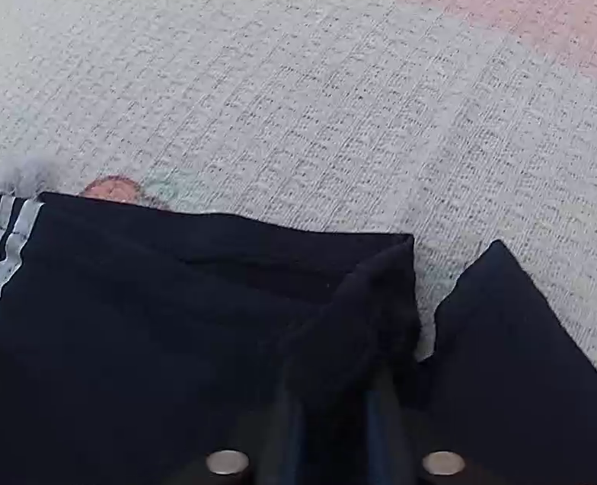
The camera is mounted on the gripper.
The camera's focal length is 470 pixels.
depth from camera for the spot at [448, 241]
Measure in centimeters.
15.0
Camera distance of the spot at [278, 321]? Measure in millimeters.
142
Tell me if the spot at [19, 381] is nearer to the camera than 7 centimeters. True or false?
False.
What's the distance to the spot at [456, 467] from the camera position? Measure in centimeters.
7.3
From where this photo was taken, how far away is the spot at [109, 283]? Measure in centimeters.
15.4
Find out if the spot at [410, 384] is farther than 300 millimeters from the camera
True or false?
False.
